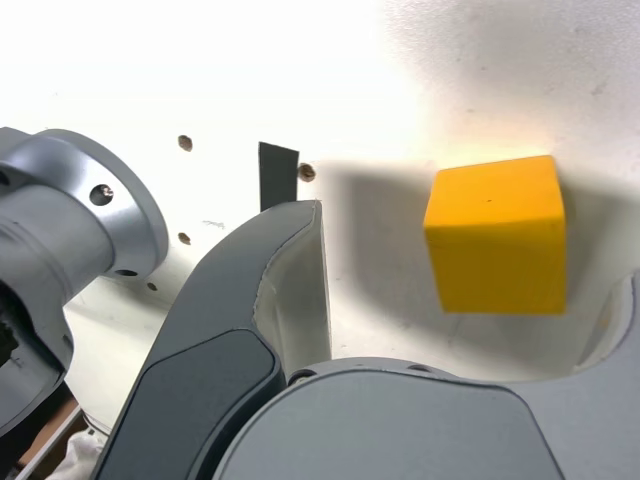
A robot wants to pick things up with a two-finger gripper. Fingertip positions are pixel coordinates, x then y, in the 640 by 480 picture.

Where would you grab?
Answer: [[414, 226], [594, 213]]

